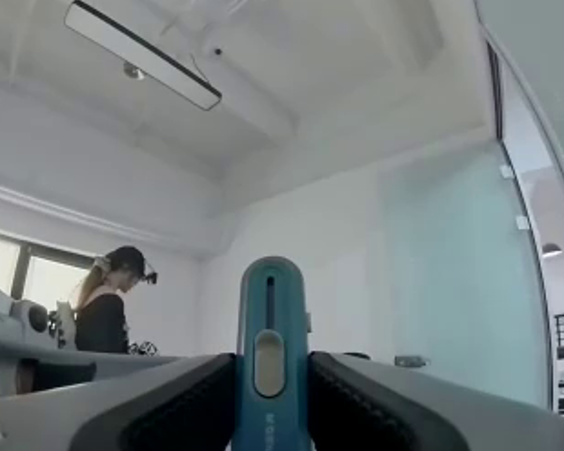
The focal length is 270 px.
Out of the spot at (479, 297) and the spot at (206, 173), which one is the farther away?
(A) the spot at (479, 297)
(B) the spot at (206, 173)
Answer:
B
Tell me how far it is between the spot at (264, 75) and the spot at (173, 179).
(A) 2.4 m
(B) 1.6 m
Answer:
B
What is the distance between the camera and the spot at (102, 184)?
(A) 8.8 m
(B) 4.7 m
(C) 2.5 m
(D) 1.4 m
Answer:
C
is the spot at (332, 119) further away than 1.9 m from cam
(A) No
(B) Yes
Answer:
B
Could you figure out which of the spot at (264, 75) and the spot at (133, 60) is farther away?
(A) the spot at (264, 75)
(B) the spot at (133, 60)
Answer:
A
